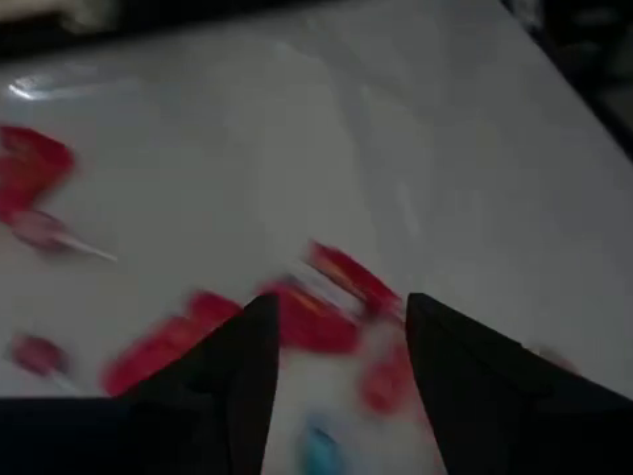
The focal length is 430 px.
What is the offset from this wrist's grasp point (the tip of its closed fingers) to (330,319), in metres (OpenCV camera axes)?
(-0.001, 0.025, 0.121)

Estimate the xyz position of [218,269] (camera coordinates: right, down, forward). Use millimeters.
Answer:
(-65, 21, 281)

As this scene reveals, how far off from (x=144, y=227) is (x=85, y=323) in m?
0.077

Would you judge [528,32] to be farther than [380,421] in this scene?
Yes

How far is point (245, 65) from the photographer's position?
409 mm

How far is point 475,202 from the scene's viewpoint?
290mm

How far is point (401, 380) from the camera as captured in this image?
0.228 meters

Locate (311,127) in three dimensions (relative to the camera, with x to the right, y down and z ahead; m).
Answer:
(-0.004, -0.090, 0.351)

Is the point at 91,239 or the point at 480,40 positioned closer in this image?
the point at 91,239

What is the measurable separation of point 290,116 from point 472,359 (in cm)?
31.7

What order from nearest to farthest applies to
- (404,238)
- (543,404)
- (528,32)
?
(543,404) → (404,238) → (528,32)

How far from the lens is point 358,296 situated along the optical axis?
23.6cm

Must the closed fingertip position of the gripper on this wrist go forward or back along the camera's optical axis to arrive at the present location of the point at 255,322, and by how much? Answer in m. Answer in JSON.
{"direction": "back", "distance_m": 0.025}

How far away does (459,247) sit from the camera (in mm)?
271

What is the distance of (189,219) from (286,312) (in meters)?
0.118

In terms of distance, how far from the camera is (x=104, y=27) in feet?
1.467

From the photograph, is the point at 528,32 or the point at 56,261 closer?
the point at 56,261

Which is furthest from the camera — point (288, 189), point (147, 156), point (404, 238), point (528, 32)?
point (528, 32)

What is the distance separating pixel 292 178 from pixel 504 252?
155 millimetres

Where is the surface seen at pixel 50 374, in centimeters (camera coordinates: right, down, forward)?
(-15.3, 7.8, 24.0)

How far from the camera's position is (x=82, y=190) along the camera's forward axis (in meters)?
0.336

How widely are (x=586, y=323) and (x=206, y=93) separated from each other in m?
0.346

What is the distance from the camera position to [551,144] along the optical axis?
1.024 ft

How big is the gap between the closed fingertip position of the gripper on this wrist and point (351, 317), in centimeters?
12.4

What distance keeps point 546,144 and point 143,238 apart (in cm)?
30.0

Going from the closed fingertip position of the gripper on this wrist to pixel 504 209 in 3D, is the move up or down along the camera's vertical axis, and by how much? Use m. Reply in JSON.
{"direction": "up", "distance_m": 0.039}

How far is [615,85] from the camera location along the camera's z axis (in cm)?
33.9
